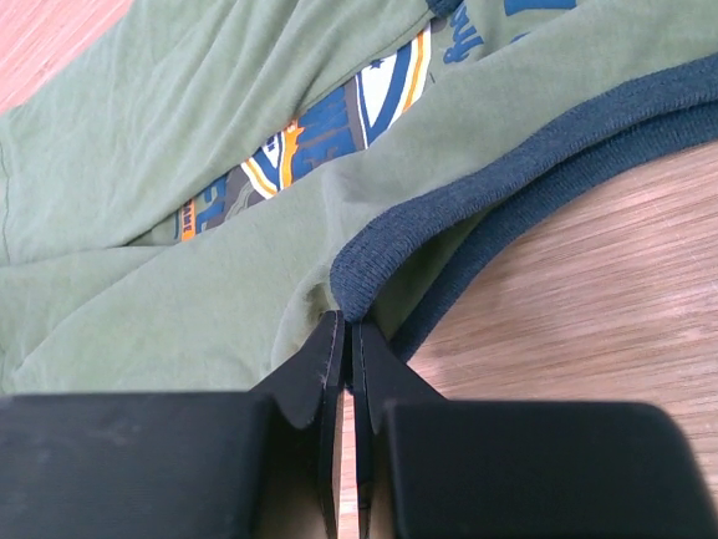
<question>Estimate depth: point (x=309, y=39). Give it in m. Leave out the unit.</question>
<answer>0.250</answer>
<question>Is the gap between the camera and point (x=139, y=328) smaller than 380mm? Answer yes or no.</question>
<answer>Yes.</answer>
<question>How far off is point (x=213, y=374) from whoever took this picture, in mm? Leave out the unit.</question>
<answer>258</answer>
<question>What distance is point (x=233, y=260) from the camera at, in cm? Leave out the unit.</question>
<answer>24.9</answer>
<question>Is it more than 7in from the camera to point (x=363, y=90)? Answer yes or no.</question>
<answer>Yes.</answer>
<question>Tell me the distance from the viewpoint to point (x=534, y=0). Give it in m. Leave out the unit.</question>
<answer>0.182</answer>
